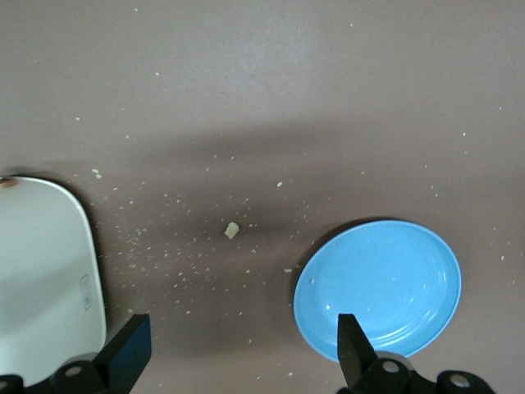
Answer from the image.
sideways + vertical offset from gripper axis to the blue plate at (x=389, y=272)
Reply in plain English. Move the gripper 16.0 centimeters right and 4.5 centimeters down.
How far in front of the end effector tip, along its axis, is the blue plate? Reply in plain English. Looks like 21.7 centimeters.
